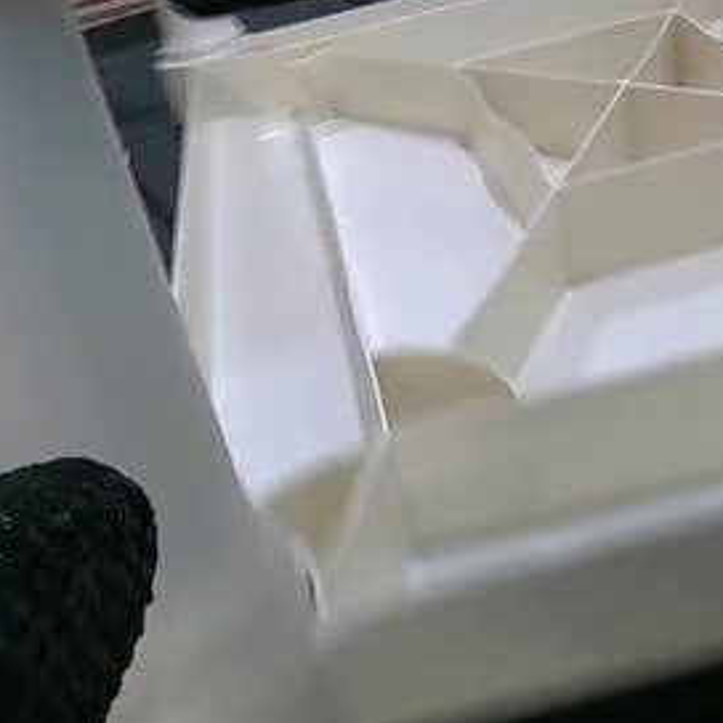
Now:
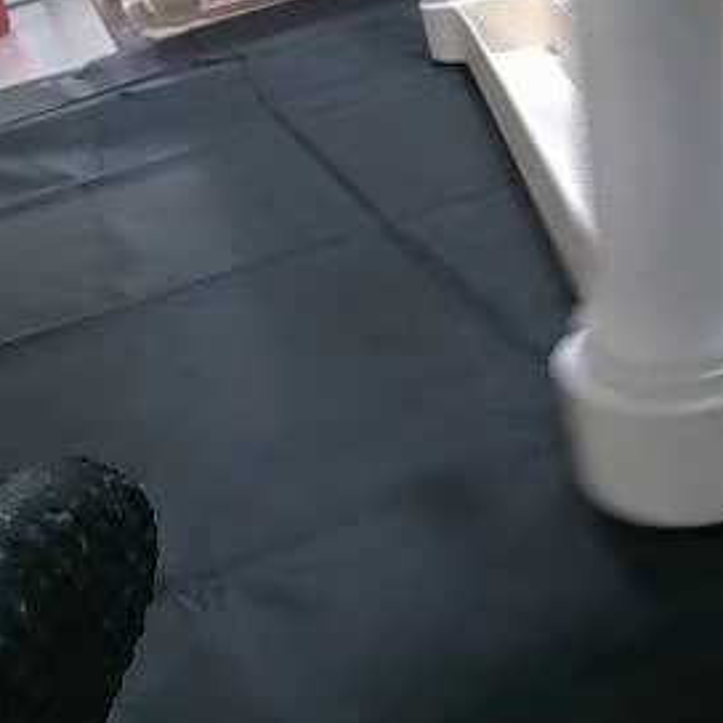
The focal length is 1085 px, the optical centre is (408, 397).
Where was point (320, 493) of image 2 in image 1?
hidden
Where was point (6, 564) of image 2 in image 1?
on the gripper
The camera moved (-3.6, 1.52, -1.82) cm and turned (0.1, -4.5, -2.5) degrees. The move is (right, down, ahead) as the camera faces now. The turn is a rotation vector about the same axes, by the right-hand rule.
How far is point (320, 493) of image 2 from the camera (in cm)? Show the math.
Same point in image 1: hidden, so can't triangulate
Depth ≈ 27.2 cm
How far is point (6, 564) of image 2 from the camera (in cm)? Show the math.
Same point in image 1: it moves with the camera, so can't triangulate
Depth ≈ 7.6 cm
